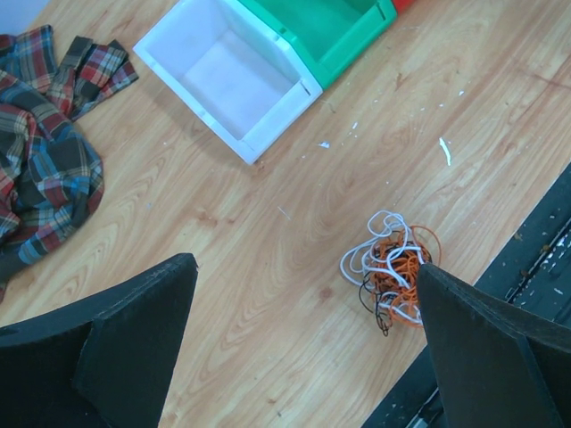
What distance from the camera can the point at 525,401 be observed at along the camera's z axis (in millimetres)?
71

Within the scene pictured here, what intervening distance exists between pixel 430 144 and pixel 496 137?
7.1 cm

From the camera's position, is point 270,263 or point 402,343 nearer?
point 402,343

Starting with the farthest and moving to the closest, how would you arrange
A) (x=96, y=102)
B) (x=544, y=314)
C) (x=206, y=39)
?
(x=96, y=102) → (x=206, y=39) → (x=544, y=314)

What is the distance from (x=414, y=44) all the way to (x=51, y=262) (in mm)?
532

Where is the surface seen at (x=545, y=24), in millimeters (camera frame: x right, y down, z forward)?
(296, -216, 421)

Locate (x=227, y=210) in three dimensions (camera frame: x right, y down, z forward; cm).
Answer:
(-6.9, -0.4, 46.9)

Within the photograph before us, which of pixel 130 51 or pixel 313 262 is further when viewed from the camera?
pixel 130 51

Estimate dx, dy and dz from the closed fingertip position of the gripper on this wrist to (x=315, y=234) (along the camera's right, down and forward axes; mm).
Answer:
(27, 4, 291)

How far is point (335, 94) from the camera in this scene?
1.521 ft

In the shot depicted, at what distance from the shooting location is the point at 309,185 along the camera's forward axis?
1.483 feet

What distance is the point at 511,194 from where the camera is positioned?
0.399m

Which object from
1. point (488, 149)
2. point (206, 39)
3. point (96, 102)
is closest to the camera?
point (488, 149)

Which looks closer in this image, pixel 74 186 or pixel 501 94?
pixel 501 94

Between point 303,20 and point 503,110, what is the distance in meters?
0.266

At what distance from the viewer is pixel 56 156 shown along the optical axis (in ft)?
1.673

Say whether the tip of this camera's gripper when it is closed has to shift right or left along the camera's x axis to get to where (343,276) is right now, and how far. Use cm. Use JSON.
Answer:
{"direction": "right", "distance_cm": 5.7}

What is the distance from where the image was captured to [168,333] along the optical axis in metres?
0.124

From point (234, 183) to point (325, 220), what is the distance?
121 mm

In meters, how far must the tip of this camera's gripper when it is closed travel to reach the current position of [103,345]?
0.080

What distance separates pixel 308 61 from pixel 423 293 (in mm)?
341

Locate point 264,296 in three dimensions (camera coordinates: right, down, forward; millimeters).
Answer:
(-23, 94, 442)

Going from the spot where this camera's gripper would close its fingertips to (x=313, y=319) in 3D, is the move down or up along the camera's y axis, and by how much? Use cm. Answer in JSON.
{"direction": "down", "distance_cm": 9.7}

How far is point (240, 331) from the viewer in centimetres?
44.1

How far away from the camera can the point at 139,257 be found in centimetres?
48.5

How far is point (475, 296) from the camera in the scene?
10.2cm

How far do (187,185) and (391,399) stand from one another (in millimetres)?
342
